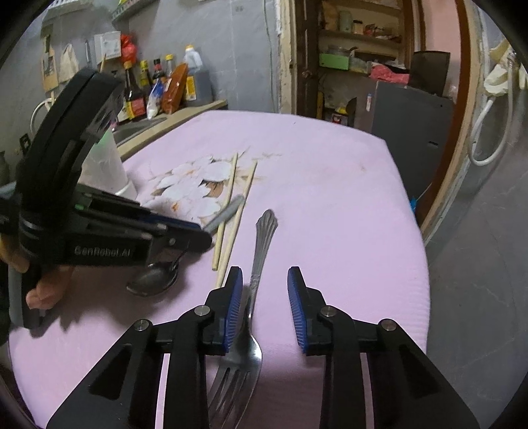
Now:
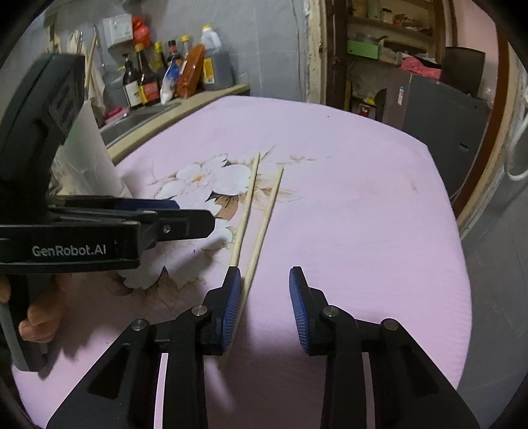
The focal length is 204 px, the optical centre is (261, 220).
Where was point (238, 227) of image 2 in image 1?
[224, 201]
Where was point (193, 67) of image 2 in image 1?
[177, 84]
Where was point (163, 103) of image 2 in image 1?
[150, 118]
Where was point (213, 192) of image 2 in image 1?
[203, 180]
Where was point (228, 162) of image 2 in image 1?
[213, 160]
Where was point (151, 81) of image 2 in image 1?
[138, 97]
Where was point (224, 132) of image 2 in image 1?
[208, 139]
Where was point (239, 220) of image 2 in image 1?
[225, 197]
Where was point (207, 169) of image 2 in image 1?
[197, 166]
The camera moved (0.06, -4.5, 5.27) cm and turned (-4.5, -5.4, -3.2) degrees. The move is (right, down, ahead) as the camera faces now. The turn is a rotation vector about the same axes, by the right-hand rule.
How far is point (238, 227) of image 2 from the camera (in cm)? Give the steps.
Match in image 1: (224, 201)
Lens distortion: small
Corrected for the turn = (224, 201) rotated by (4.5, 5.4, 3.2) degrees = (245, 184)
Shift in y = 184 - 227 = -43 px
Pixels from centre = 184 - 220 = -36 px
Depth = (focal length · move down - pixels from centre · move ahead) / shift = (204 · (-4.5) - (-36) · 5.27) / (-43) = (-918 - (-189.72)) / (-43) = -728.28 / (-43) = 16.9 cm
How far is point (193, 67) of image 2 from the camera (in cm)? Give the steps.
Match in image 1: (177, 84)
Lens distortion: too large to triangulate
Depth ≈ 48.5 cm
